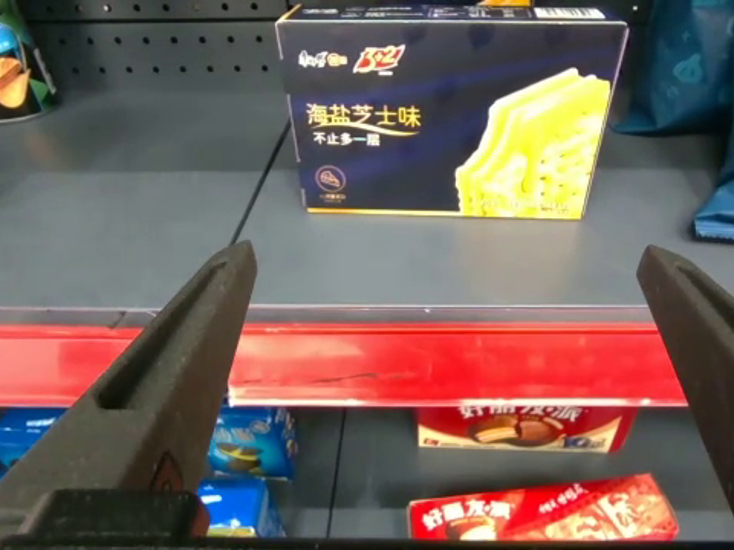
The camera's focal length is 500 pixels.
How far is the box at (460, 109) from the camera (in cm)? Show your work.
Actual span ≈ 18.3 cm
Edge pixels: (287, 105), (608, 114)
Apparent span = √((608 − 287)² + (114 − 105)²) = 321 px
Depth = focal length × actual span / apparent span = 500 × 18.3 / 321 = 28.5 cm
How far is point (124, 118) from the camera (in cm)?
41.7
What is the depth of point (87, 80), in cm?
46.3
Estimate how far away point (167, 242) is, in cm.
28.7
